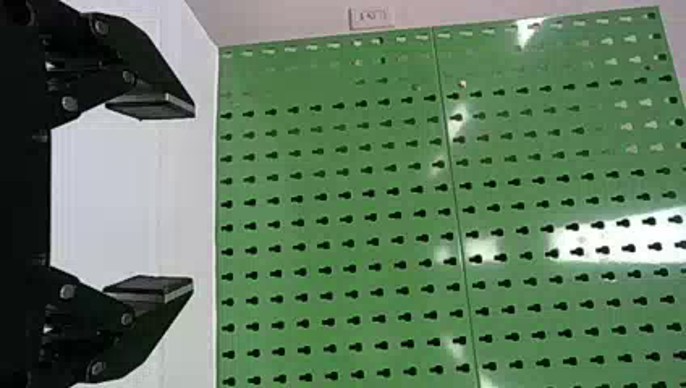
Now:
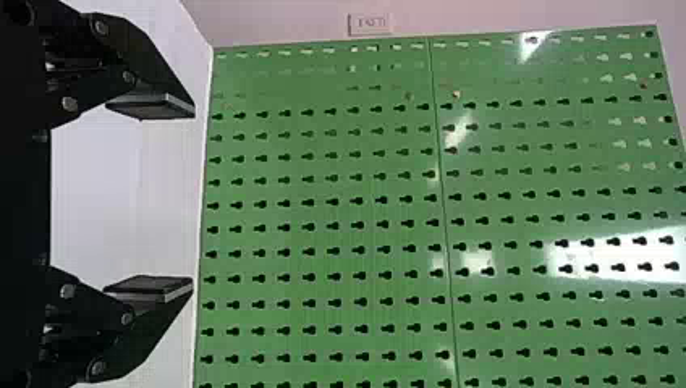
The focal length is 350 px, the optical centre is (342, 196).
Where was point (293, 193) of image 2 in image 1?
[305, 188]
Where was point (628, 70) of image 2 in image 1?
[633, 52]
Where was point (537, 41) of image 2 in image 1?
[540, 27]
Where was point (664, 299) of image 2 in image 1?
[675, 278]
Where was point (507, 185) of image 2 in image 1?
[516, 171]
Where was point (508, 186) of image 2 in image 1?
[518, 173]
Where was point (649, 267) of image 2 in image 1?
[659, 247]
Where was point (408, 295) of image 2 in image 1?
[423, 283]
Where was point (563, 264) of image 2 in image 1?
[575, 247]
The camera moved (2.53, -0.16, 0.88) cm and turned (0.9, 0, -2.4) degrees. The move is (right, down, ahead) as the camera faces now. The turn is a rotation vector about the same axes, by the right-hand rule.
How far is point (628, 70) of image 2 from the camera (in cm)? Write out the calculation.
In image 1: (633, 52)
Lens distortion: small
Corrected for the turn = (633, 52) rotated by (-0.9, 0, 2.4) degrees = (637, 71)
Shift in x = 637 - 628 = 9 px, too small to triangulate
Estimated depth ~ 74.2 cm
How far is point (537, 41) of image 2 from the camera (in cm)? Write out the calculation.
In image 1: (540, 27)
Lens distortion: small
Corrected for the turn = (540, 27) rotated by (-0.9, 0, 2.4) degrees = (545, 42)
Shift in x = 545 - 537 = 8 px, too small to triangulate
Estimated depth ~ 76.4 cm
